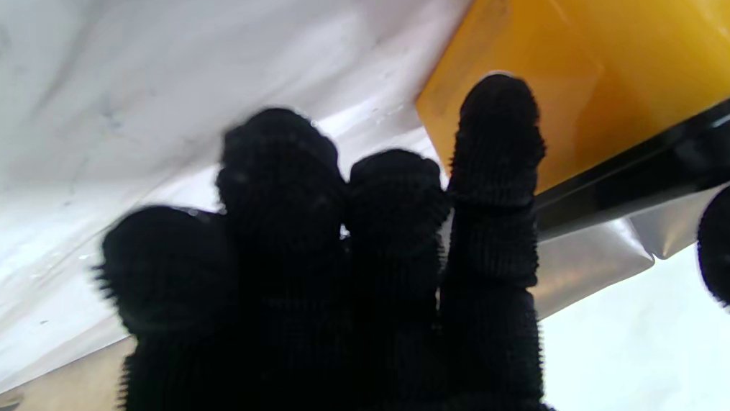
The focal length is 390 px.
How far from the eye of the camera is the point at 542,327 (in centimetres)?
46.0

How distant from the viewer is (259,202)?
80 millimetres

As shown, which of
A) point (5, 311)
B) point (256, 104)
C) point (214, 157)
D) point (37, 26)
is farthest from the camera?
point (5, 311)

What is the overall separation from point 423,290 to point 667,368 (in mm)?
516

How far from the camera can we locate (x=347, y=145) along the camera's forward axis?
0.602ft

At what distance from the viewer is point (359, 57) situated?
0.118 m

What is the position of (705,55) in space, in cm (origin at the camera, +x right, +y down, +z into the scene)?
(6.3, -2.8, 6.9)

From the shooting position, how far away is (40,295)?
0.635ft

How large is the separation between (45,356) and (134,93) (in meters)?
0.369

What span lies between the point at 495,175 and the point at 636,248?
0.511m

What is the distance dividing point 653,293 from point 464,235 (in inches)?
20.07

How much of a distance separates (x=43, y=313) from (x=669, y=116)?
29.3 cm

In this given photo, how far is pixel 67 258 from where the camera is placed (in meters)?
0.167

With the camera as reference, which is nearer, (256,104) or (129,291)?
(129,291)

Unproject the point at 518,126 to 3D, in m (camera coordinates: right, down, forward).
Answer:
(0.037, -0.019, 0.093)

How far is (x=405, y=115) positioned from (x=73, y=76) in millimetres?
129

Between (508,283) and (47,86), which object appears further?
(508,283)

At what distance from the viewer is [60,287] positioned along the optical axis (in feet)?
0.643

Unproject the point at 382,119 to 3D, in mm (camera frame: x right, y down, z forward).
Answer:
(8, -38, 173)

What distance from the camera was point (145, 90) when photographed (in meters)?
0.093

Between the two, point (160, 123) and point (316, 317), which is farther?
point (160, 123)

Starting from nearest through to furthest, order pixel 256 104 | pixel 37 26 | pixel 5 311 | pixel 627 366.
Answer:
pixel 37 26, pixel 256 104, pixel 5 311, pixel 627 366

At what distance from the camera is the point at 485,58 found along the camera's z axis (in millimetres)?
120
